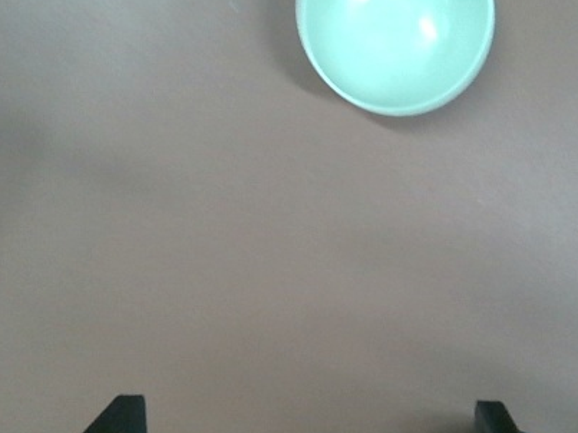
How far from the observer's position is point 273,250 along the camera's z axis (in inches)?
18.08

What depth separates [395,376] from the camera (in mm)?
477

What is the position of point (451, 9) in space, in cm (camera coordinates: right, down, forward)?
(12.0, -15.3, 40.1)

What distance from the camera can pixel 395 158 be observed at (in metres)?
0.444

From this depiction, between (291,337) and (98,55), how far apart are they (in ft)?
0.886

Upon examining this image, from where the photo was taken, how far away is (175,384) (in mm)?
480

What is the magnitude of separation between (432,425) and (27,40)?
1.494ft

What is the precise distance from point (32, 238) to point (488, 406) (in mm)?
411

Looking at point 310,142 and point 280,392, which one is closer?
point 310,142

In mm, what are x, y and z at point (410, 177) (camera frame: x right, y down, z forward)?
(100, -32, 447)

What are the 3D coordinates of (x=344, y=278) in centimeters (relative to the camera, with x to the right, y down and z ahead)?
(4.7, 5.2, 46.3)

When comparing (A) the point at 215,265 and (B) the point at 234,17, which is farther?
(A) the point at 215,265

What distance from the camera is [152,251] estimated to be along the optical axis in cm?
46.1

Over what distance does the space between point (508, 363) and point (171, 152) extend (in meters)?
0.339

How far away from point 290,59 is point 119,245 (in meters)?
0.201

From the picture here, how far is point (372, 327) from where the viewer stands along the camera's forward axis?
0.470m

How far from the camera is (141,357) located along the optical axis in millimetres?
477

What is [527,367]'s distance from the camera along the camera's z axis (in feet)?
1.558

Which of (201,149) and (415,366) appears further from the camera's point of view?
(415,366)

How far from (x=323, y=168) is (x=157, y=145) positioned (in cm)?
13.1

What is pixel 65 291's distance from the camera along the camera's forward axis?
468 mm
